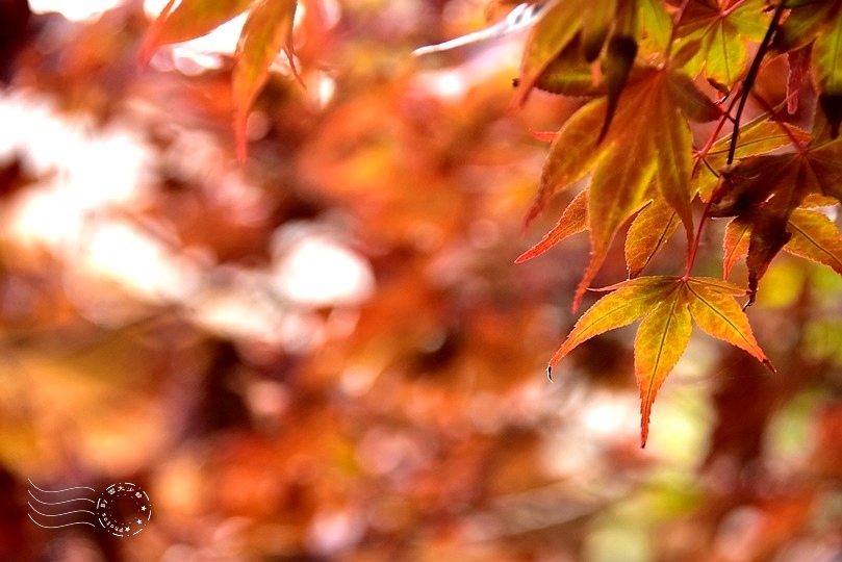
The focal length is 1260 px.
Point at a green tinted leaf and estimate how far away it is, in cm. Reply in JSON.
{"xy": [660, 350], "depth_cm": 37.0}
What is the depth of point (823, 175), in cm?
35.1
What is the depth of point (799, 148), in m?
0.353
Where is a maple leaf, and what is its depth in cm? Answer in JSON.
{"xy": [627, 156], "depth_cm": 33.5}
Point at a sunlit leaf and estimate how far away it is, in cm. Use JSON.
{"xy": [664, 325], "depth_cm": 37.1}
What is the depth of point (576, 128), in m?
0.326
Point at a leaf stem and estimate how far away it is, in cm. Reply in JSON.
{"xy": [696, 240], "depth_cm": 35.5}
